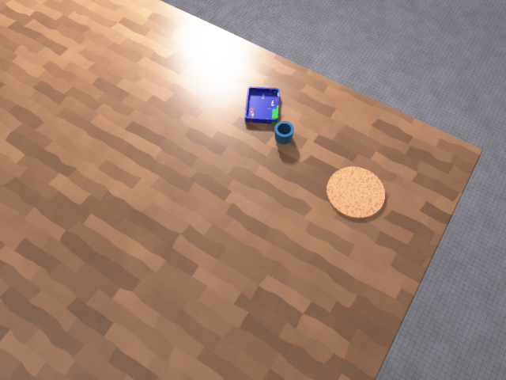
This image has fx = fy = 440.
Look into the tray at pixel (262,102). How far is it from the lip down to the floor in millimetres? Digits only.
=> 9
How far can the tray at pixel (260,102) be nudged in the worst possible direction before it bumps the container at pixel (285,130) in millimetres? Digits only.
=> 16
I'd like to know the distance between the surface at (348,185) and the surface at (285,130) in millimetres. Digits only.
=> 145
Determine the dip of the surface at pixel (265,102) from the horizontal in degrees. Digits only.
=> 0
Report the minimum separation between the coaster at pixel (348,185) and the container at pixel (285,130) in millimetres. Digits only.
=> 94
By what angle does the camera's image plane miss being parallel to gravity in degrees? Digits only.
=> 61
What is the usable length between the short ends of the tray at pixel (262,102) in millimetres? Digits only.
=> 67
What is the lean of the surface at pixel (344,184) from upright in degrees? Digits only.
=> 90
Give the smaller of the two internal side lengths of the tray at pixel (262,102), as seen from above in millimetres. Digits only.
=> 52
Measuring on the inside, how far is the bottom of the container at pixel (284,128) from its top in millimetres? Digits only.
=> 21
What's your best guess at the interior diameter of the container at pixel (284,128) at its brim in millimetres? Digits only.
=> 23
